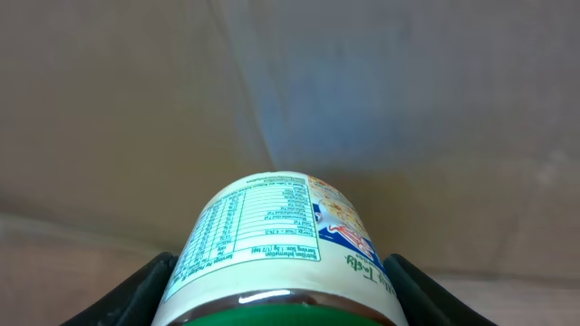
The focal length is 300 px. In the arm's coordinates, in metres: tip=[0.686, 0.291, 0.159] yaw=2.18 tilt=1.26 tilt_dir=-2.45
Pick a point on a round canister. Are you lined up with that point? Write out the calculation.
Round canister: pixel (282, 244)
Spot straight below the gripper: (286, 269)
Offset right in the image ≈ 0.006 m
Offset up in the image ≈ -0.008 m (as if seen from straight overhead; perspective puts the point's pixel above the landing spot)
Image right, in the arm's axes = (cos(yaw), sin(yaw)) = (cos(2.18), sin(2.18)) = (-0.572, 0.820)
Image up, in the arm's axes = (-sin(yaw), cos(yaw)) = (-0.820, -0.572)
Move = offset right * image right + offset up * image up = 0.006 * (-0.572, 0.820) + (-0.008) * (-0.820, -0.572) = (0.003, 0.009) m
Goal = tip + move = (0.686, 0.291) + (0.003, 0.009) = (0.689, 0.300) m
Distance to move = sqrt(0.003^2 + 0.009^2) = 0.009 m
Lined up (within 0.02 m)? 0.009 < 0.02, so yes
